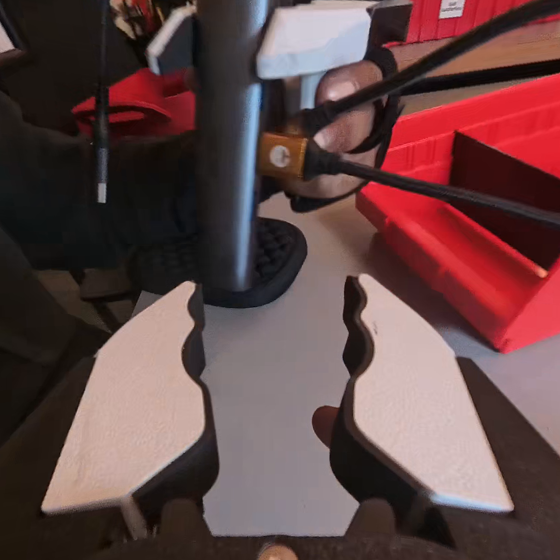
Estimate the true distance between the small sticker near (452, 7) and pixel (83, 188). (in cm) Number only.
72.7
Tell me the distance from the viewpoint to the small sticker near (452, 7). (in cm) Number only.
71.0
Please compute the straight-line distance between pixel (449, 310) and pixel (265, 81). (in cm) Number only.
24.2
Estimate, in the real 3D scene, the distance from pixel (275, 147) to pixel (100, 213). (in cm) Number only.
29.4
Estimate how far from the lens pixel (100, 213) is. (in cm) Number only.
37.2
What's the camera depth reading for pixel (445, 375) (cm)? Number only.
8.5
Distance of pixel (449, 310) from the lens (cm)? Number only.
30.4
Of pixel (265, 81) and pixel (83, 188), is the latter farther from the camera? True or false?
true
